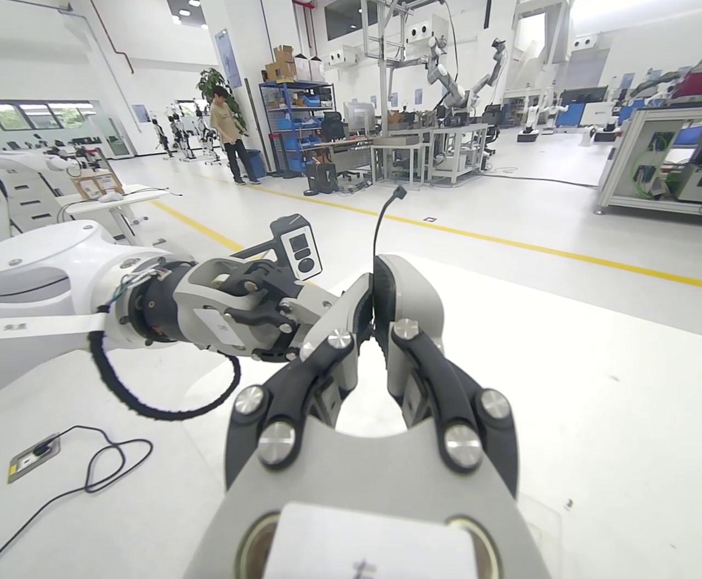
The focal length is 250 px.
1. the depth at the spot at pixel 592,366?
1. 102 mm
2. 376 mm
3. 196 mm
2
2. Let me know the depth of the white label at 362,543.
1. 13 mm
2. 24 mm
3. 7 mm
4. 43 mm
4
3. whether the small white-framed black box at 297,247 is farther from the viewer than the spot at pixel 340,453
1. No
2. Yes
2
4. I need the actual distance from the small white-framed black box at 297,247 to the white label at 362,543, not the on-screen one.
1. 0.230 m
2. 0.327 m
1
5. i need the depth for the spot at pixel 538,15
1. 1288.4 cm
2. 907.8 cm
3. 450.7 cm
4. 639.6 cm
3
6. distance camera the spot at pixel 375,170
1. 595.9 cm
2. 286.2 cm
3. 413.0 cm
3
